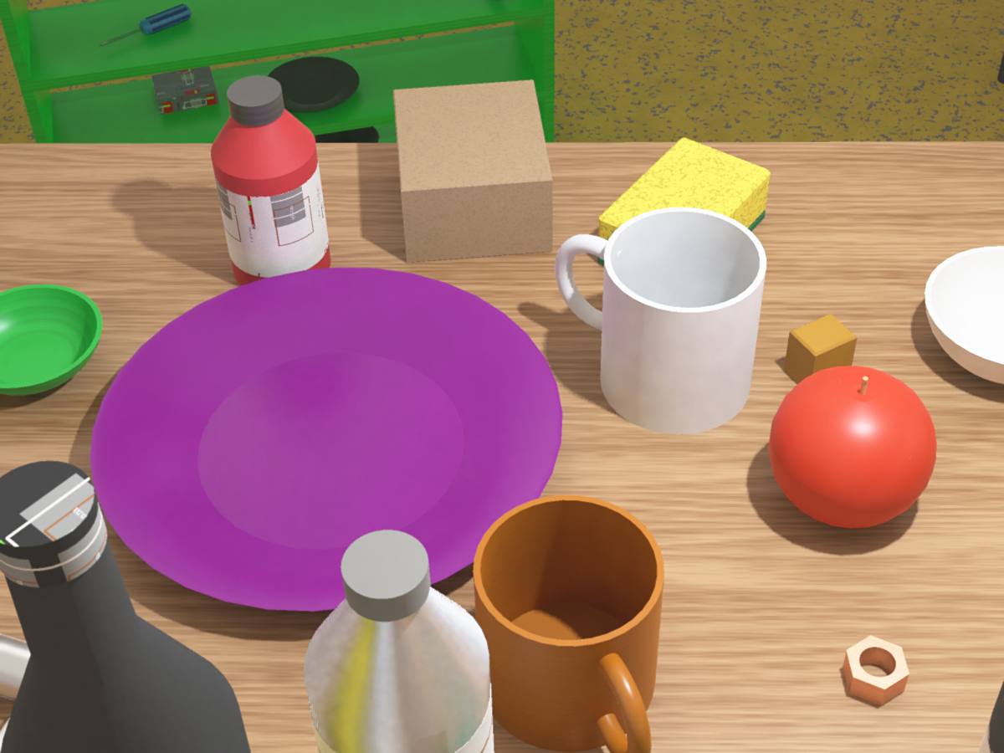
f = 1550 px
[request] For this image, determine the depth of the nut at (881, 658). I need it in centimetres. Digits only.
[reply] 72.2
[request] closer to camera: the box at (473, 171) or the spot at (40, 714)?
[reply] spot at (40, 714)
[request] Range to the mug at (571, 596), in centimetres? Digits only.
[reply] 74.5
[request] Find the distance between the spot at (831, 222) and the block at (818, 347). I need it in centimetres. Digits only.
[reply] 15.2
[request] Which of the two, the block at (818, 347) or the spot at (764, 214), is further from the camera?
[reply] spot at (764, 214)
[request] From the camera's point of view, which is nearer: the spot at (719, 231) or the spot at (414, 642)?
[reply] spot at (414, 642)
[request] Identify whichever of the spot at (831, 222) and the spot at (852, 478) lies farther from the camera.
[reply] spot at (831, 222)
